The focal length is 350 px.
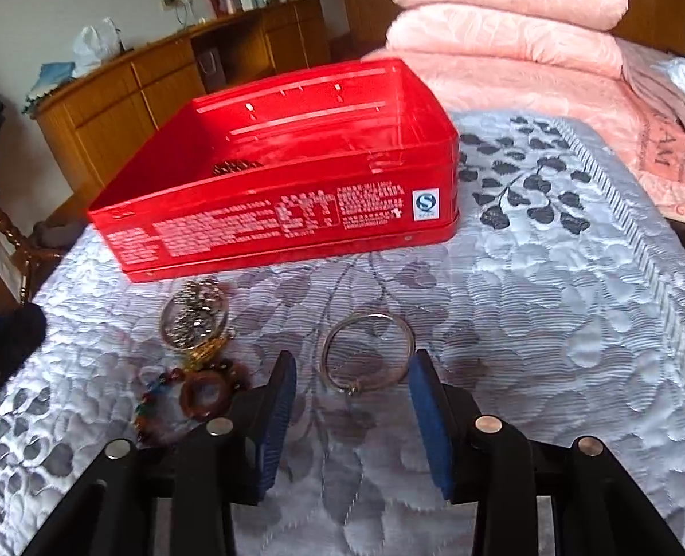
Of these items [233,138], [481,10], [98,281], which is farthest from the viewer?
[481,10]

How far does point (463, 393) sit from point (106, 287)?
27.9cm

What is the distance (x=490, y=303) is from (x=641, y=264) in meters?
0.12

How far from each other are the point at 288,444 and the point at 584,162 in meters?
0.32

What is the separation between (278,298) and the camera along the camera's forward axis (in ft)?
0.67

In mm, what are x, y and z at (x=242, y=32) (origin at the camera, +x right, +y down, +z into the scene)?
(-671, -1608, 1839)

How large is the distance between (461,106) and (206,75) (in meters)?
1.61

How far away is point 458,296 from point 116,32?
1.92 m

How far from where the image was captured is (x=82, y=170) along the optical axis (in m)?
1.24

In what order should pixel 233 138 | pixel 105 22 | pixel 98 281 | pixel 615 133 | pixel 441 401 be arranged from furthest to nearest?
pixel 105 22 → pixel 615 133 → pixel 233 138 → pixel 98 281 → pixel 441 401

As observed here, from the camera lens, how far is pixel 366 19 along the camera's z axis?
3191 mm

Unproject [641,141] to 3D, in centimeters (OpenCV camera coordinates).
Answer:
(59.9, -27.1, 47.5)

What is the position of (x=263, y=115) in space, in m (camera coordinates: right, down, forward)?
(-0.091, -0.185, 0.367)

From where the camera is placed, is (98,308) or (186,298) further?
(98,308)

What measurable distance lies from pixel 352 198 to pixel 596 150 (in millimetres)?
268

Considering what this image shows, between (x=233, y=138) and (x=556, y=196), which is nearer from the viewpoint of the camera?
(x=556, y=196)

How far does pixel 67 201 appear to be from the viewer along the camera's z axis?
4.776 feet

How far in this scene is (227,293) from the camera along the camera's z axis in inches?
8.51

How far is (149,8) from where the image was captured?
1.45 m

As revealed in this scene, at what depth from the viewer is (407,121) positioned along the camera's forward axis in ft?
1.13

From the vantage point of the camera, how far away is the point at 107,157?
1247 millimetres

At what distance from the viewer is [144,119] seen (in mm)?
1346

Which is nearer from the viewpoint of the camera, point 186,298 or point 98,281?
point 186,298
